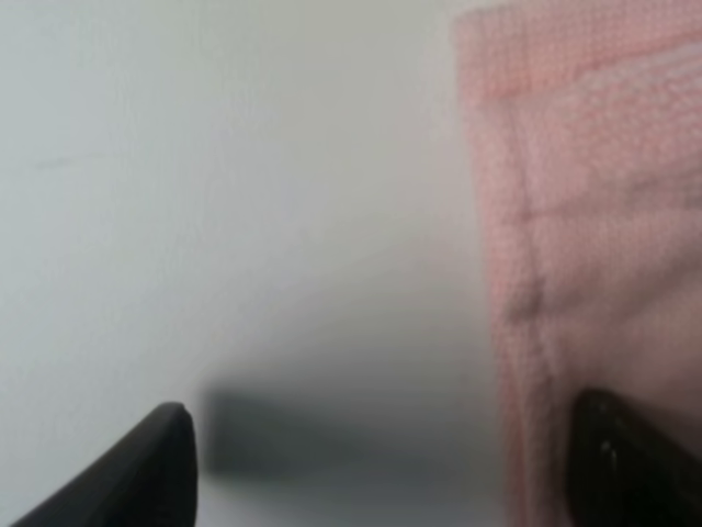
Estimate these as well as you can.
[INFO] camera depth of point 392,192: 107 mm
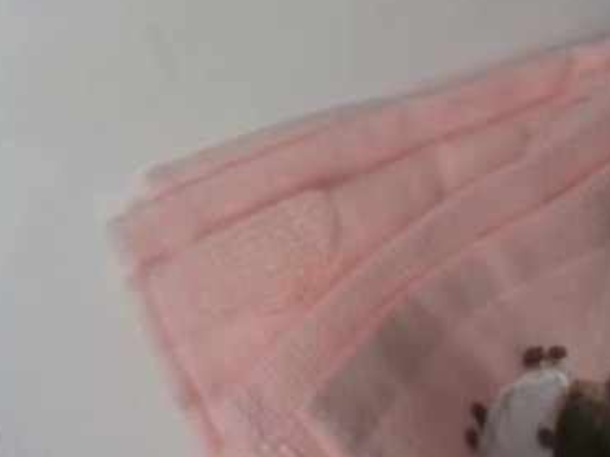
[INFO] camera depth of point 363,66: 204 mm
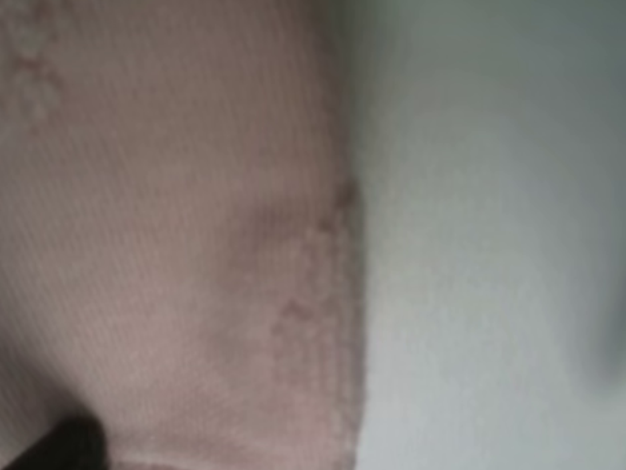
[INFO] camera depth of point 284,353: 118 mm
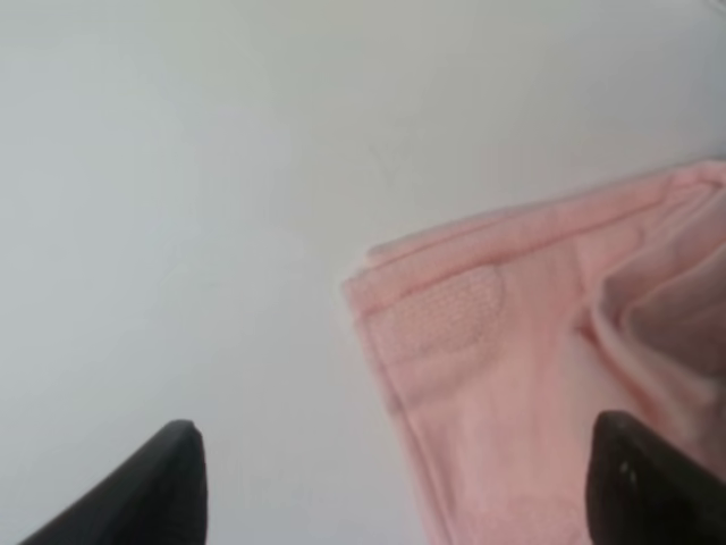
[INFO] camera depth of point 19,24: 186 mm
